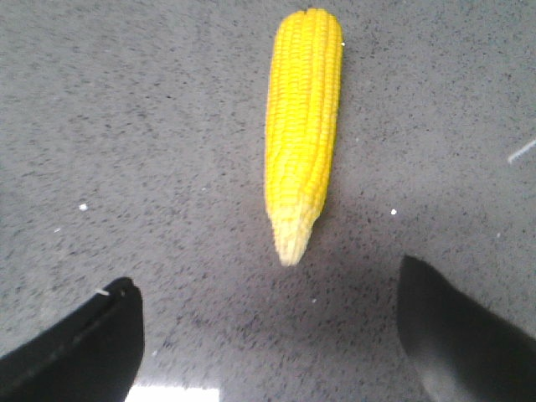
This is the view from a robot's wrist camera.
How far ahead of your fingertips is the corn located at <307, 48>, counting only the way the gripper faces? 20.6 cm
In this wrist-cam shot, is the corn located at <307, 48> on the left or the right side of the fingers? right
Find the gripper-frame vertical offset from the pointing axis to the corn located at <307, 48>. 6.3 cm up
